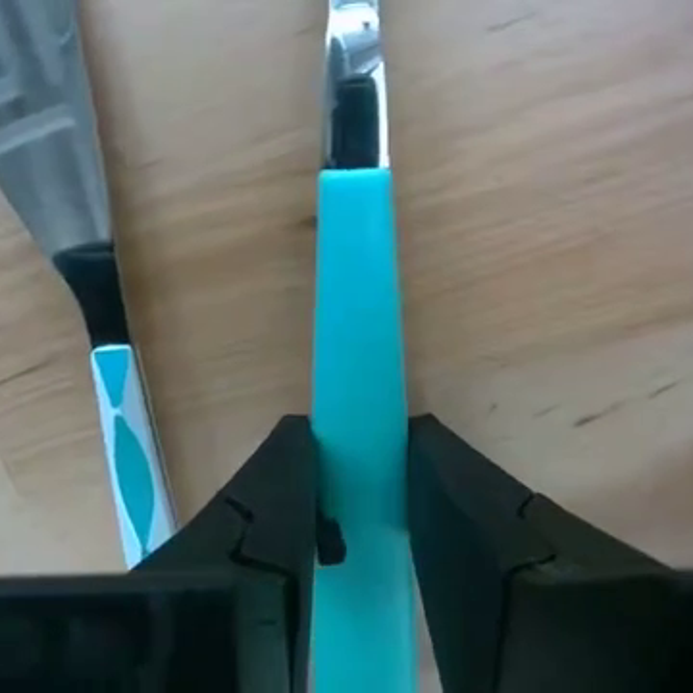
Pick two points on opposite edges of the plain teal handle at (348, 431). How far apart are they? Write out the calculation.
Physical size ~ 1.4 cm
Endpoints: (314, 431), (405, 431)
Size in the image = 405 - 314 = 91 px
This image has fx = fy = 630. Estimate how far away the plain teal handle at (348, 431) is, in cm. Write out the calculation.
Depth = focal length * physical size / size in the image = 630 * 1.4 / 91 = 9.7 cm
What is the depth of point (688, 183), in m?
0.095
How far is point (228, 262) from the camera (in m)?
0.100
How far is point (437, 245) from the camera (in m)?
0.098
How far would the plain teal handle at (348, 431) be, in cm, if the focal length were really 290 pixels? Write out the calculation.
Depth = focal length * physical size / size in the image = 290 * 1.4 / 91 = 4.5 cm
